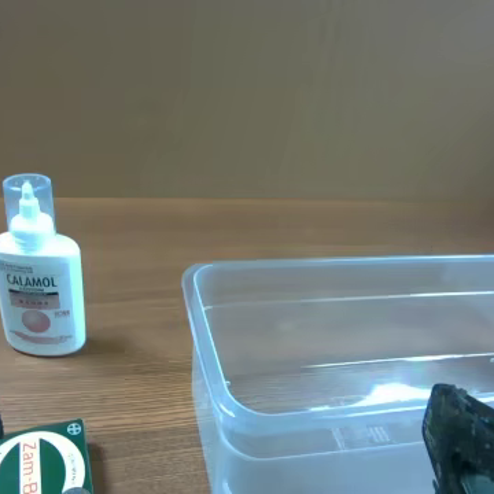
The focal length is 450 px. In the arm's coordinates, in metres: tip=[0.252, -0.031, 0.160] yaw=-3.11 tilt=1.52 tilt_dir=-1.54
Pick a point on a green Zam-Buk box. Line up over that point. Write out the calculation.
Green Zam-Buk box: at (40, 461)
Spot straight below the gripper: below the picture
Error right in the picture ≈ -0.078 m
Error up in the picture ≈ 0.085 m
Picture right, in the arm's axes = (cos(yaw), sin(yaw)) = (cos(-3.11), sin(-3.11)) = (-1.000, -0.032)
Picture up, in the arm's axes = (-sin(yaw), cos(yaw)) = (0.032, -1.000)
Move = error right * picture right + error up * picture up = -0.078 * (-1.000, -0.032) + 0.085 * (0.032, -1.000) = (0.081, -0.083) m
Goal = tip + move = (0.252, -0.031) + (0.081, -0.083) = (0.333, -0.114) m
Distance to move = sqrt(0.081^2 + (-0.083)^2) = 0.116 m
Already lined up (within 0.02 m)? 0.116 >= 0.02, so no
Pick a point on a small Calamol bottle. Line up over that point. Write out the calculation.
Small Calamol bottle: at (34, 254)
Spot straight below the gripper: below the picture
Error right in the picture ≈ -0.110 m
Error up in the picture ≈ 0.188 m
Picture right, in the arm's axes = (cos(yaw), sin(yaw)) = (cos(-3.11), sin(-3.11)) = (-1.000, -0.032)
Picture up, in the arm's axes = (-sin(yaw), cos(yaw)) = (0.032, -1.000)
Move = error right * picture right + error up * picture up = -0.110 * (-1.000, -0.032) + 0.188 * (0.032, -1.000) = (0.116, -0.184) m
Goal = tip + move = (0.252, -0.031) + (0.116, -0.184) = (0.368, -0.215) m
Distance to move = sqrt(0.116^2 + (-0.184)^2) = 0.218 m
Already lined up (within 0.02 m)? 0.218 >= 0.02, so no
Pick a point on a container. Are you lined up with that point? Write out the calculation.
Container: at (332, 336)
Spot straight below the gripper: below the picture
Error right in the picture ≈ 0.107 m
Error up in the picture ≈ 0.204 m
Picture right, in the arm's axes = (cos(yaw), sin(yaw)) = (cos(-3.11), sin(-3.11)) = (-1.000, -0.032)
Picture up, in the arm's axes = (-sin(yaw), cos(yaw)) = (0.032, -1.000)
Move = error right * picture right + error up * picture up = 0.107 * (-1.000, -0.032) + 0.204 * (0.032, -1.000) = (-0.100, -0.207) m
Goal = tip + move = (0.252, -0.031) + (-0.100, -0.207) = (0.152, -0.238) m
Distance to move = sqrt((-0.100)^2 + (-0.207)^2) = 0.230 m
Lined up (within 0.02 m)? 0.230 >= 0.02, so no
